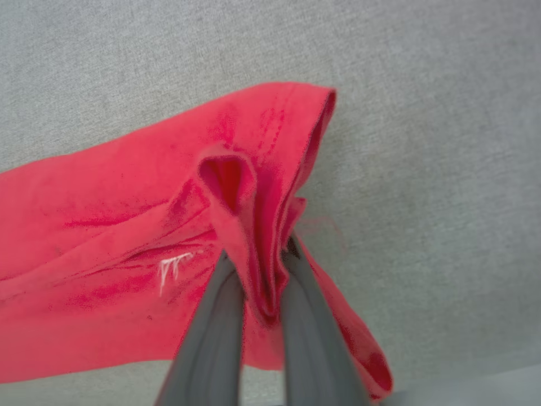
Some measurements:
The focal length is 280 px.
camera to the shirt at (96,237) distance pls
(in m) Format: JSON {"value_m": 0.150}
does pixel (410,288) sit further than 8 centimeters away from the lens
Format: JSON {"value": true}
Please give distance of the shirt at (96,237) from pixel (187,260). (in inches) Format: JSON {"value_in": 2.2}
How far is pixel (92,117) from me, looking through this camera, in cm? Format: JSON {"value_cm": 17.5}
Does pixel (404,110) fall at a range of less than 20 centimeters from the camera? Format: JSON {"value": true}
